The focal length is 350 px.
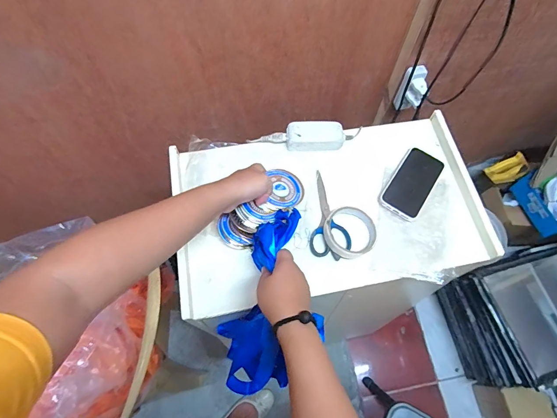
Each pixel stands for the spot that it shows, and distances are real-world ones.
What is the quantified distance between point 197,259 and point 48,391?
1.176 ft

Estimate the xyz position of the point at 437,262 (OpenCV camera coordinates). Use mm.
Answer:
(260, 88, 556)

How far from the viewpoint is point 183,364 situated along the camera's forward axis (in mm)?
1282

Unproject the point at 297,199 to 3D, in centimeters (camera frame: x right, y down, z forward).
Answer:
(3.3, -1.6, 57.7)

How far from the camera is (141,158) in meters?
0.911

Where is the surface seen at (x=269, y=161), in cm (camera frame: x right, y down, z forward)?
(-1.5, -8.7, 64.7)

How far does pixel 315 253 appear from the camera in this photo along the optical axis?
0.578m

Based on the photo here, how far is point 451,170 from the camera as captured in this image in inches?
24.94

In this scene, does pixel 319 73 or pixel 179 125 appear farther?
pixel 179 125

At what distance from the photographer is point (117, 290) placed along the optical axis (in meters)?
0.366

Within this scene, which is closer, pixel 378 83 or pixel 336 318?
pixel 378 83

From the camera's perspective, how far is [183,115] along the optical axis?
815 mm

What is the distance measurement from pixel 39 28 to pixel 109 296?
47.8cm

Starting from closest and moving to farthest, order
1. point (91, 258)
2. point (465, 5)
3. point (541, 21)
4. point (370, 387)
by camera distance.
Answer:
point (91, 258) → point (465, 5) → point (541, 21) → point (370, 387)

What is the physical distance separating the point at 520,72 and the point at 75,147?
1.091 metres

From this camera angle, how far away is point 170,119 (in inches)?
32.25

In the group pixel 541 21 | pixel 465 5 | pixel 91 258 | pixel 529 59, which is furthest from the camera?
pixel 529 59

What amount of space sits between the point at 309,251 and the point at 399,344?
0.958m

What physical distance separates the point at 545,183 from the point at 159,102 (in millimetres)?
1145

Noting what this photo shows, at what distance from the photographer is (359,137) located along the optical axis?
0.668 meters

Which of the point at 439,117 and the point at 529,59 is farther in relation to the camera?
the point at 529,59

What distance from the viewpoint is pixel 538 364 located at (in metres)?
1.020

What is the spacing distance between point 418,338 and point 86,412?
3.711 ft
